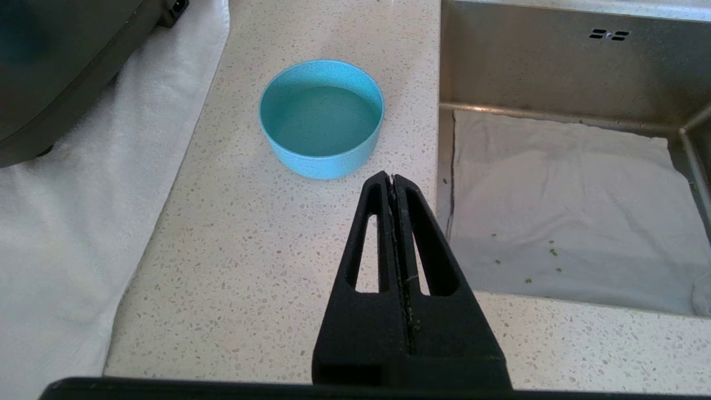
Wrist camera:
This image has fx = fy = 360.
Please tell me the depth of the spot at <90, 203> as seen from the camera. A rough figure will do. Somewhere near 13 inches.
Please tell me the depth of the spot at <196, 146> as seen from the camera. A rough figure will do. Somewhere near 15 inches.
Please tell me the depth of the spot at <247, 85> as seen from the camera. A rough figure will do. Somewhere near 16 inches.
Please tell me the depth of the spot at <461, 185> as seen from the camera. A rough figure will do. Somewhere near 17 inches.
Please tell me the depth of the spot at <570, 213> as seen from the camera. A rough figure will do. Somewhere near 16 inches.
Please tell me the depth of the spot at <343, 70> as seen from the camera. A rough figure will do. Somewhere near 14 inches.
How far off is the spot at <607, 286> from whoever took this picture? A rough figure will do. The spot at <607, 286> sits about 15 inches away.
